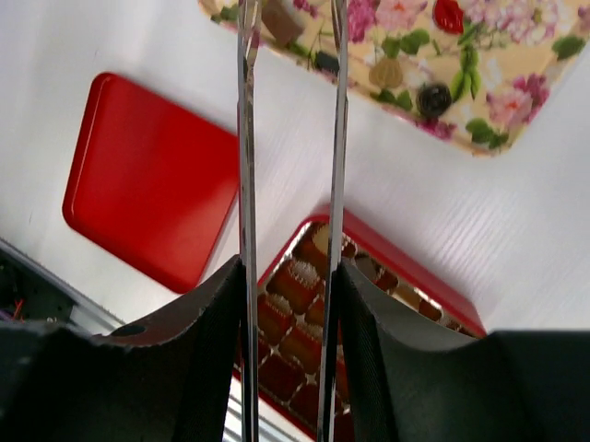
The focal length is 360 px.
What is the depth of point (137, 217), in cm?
39.5
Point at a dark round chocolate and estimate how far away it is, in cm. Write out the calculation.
Pixel: (435, 100)
Edge pixels: (418, 105), (451, 97)
Apparent size = √((451 − 418)² + (105 − 97)²) = 34 px
Actual size ≈ 2.5 cm
Depth = focal length × actual size ÷ apparent size = 360 × 2.5 ÷ 34 = 26.5 cm
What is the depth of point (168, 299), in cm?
41.3
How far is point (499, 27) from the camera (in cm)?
27.0
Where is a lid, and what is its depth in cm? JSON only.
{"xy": [154, 180], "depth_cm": 37.9}
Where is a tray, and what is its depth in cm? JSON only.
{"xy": [501, 66], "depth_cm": 27.6}
